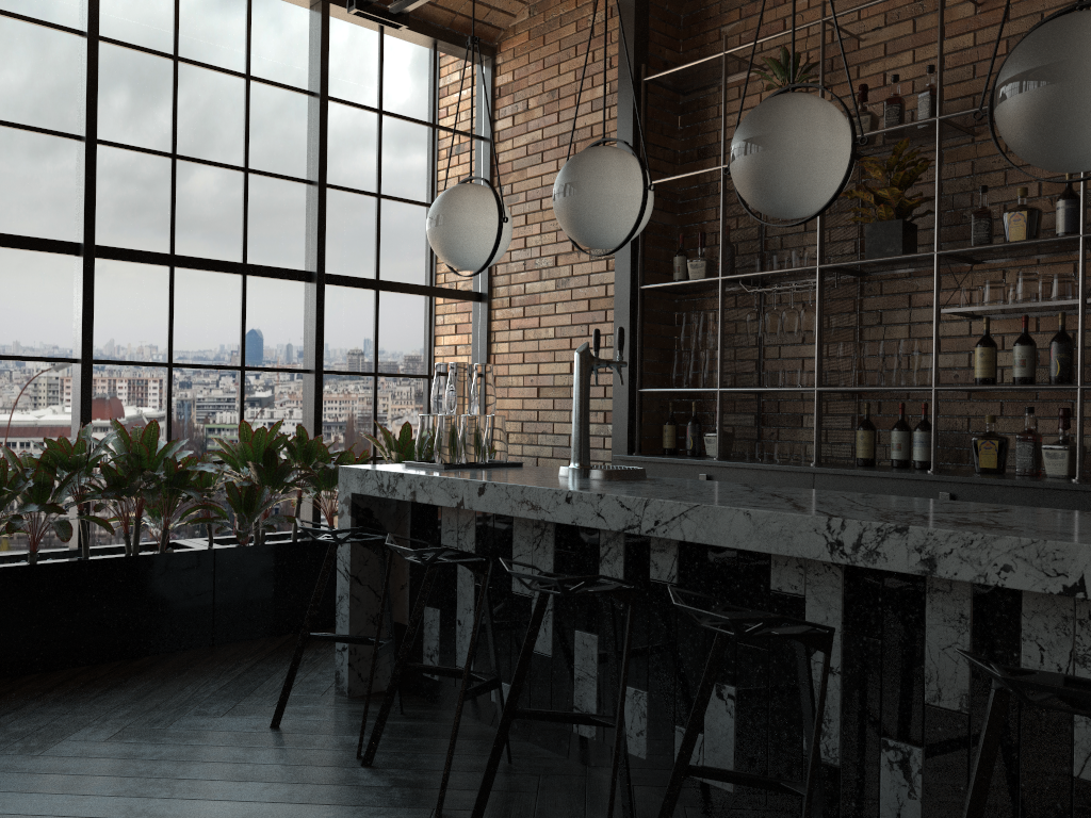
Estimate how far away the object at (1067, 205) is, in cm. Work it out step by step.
Opposite edges: (1067, 173), (1067, 235)
Real size: about 24.7 cm
Size in the image = 235 - 173 = 62 px
Focal length: about 940 px
Depth = focal length * real size / size in the image = 940 * 24.7 / 62 = 374.5 cm
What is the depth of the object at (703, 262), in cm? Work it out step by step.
Opposite edges: (700, 231), (704, 278)
Real size: about 25.7 cm
Size in the image = sqrt((704 - 700)^2 + (278 - 231)^2) = 47 px
Depth = focal length * real size / size in the image = 940 * 25.7 / 47 = 514.0 cm
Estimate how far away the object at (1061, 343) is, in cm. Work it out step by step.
Opposite edges: (1061, 311), (1061, 384)
Real size: about 28.9 cm
Size in the image = 384 - 311 = 73 px
Depth = focal length * real size / size in the image = 940 * 28.9 / 73 = 372.1 cm
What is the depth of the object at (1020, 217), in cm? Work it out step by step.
Opposite edges: (1022, 186), (1022, 241)
Real size: about 22.4 cm
Size in the image = 241 - 186 = 55 px
Depth = focal length * real size / size in the image = 940 * 22.4 / 55 = 382.8 cm
